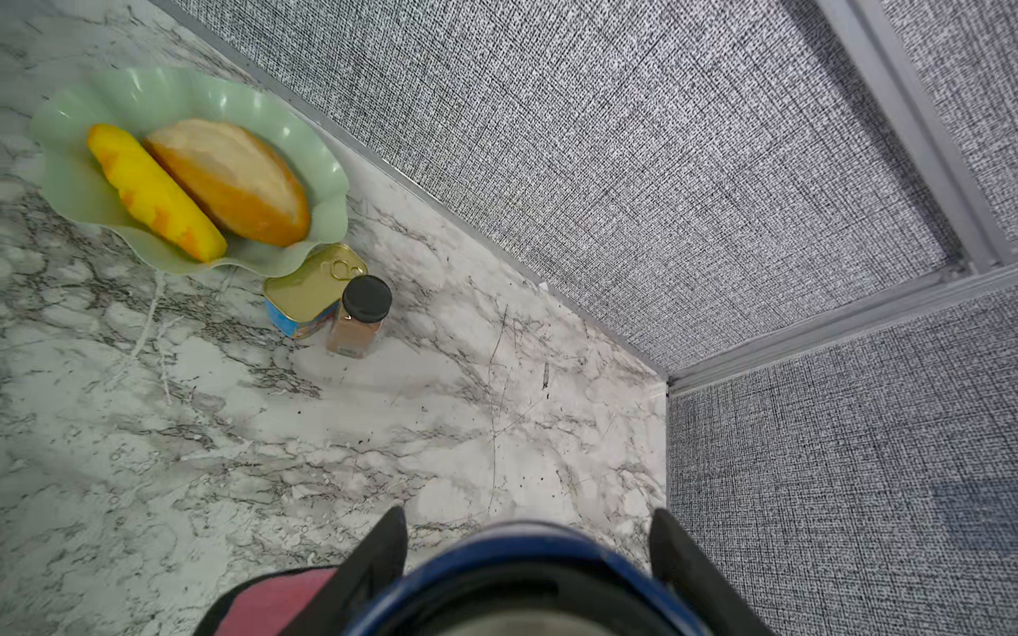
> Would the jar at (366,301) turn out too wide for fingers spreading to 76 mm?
No.
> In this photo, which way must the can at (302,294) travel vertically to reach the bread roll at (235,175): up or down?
Up.
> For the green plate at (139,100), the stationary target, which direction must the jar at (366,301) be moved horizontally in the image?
Left.
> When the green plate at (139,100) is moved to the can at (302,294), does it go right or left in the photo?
Right.
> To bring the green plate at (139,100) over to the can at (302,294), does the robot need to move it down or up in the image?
Down.
